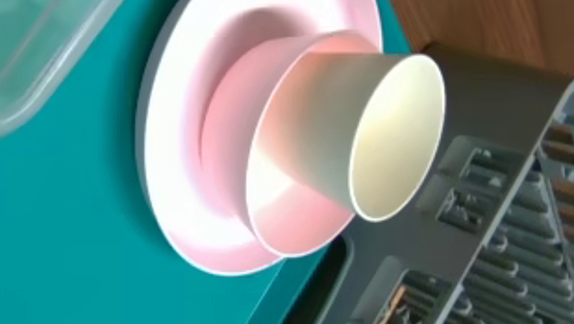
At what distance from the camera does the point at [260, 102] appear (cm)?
Around 28cm.
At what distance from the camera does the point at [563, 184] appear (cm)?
Around 59cm.
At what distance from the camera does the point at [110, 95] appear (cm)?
Around 27cm.
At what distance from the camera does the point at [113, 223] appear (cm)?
Around 29cm.
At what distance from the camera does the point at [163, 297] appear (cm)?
Around 33cm.
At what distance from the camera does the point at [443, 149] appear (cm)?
Around 43cm.
